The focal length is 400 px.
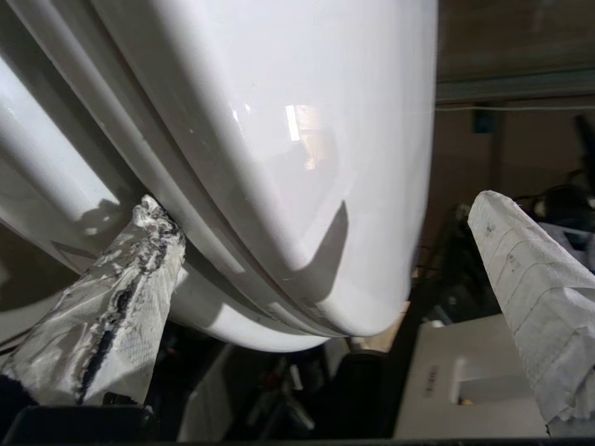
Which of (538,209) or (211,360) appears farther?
(538,209)

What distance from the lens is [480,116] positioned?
1365 millimetres

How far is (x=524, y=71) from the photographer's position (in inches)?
50.97

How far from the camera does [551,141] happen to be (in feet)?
4.261

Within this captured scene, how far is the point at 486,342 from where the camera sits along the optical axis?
533 mm

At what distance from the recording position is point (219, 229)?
130mm

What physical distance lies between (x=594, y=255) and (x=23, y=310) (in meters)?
0.772

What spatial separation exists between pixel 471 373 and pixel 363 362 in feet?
0.538

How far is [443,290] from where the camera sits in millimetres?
657

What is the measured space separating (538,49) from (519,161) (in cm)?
36.0

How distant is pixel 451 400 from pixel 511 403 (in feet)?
0.209

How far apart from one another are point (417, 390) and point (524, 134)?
113.2 cm

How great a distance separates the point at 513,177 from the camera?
1407mm

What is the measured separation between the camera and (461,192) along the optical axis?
1519 millimetres

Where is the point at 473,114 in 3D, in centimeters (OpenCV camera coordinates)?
(59.9, -36.8, 137.1)

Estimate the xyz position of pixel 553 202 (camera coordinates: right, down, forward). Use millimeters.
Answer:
(410, -33, 644)

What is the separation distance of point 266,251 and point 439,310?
0.576m

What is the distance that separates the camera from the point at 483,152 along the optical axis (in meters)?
1.415

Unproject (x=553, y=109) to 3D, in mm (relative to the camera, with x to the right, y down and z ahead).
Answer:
(798, -353, 1255)
